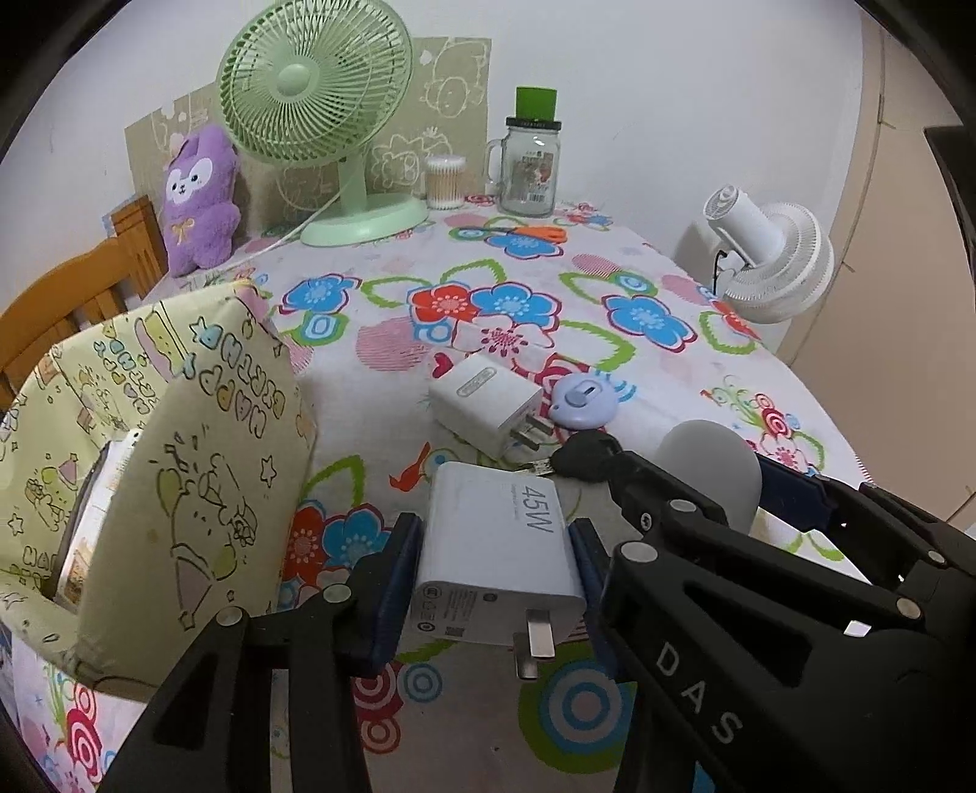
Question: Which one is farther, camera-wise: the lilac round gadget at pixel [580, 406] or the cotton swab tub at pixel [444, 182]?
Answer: the cotton swab tub

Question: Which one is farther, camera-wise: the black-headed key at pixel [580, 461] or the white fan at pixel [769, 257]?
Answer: the white fan

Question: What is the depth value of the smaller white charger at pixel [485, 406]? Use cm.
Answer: 18 cm

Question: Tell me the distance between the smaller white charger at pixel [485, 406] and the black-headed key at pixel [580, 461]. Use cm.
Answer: 5 cm

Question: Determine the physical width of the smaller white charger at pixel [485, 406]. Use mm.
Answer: 43 mm

